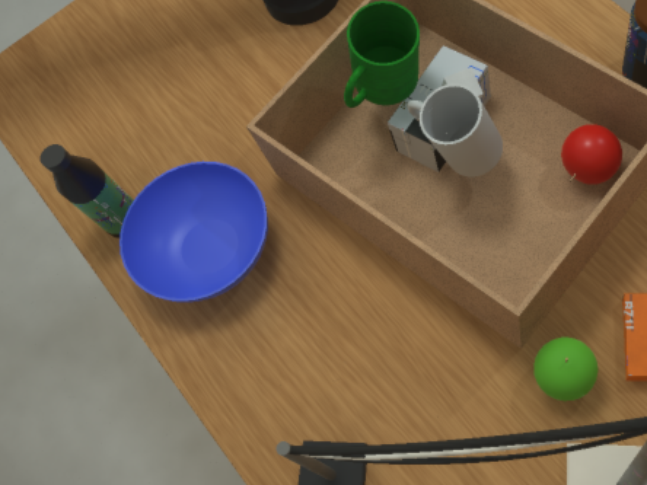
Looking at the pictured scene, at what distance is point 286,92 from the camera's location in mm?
987

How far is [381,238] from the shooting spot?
0.952m

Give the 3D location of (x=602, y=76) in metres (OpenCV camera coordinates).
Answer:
(0.320, -0.192, 0.898)

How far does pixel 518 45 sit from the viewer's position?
979 mm

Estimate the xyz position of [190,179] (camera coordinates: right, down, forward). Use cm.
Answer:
(-16.9, -8.0, 106.8)

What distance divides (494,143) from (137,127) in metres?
0.524

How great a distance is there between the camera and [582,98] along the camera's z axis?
38.04 inches

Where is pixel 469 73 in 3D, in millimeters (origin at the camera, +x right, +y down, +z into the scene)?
(173, -200, 940)

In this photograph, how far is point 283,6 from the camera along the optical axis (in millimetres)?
1150

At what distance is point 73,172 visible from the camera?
38.44 inches

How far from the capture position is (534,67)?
99.2cm

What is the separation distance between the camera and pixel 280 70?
115.1cm

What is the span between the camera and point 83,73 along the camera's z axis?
1233mm
